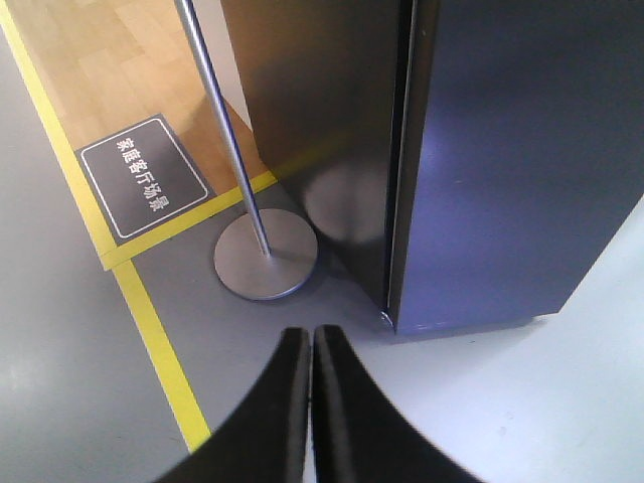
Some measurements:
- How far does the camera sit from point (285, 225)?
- around 1.29 m
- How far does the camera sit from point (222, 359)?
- around 1.14 m
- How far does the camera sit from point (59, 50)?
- around 1.91 m
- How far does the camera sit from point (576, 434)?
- around 0.99 m
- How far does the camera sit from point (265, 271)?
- around 1.22 m
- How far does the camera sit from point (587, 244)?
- around 0.88 m
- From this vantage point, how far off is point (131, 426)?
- around 1.08 m
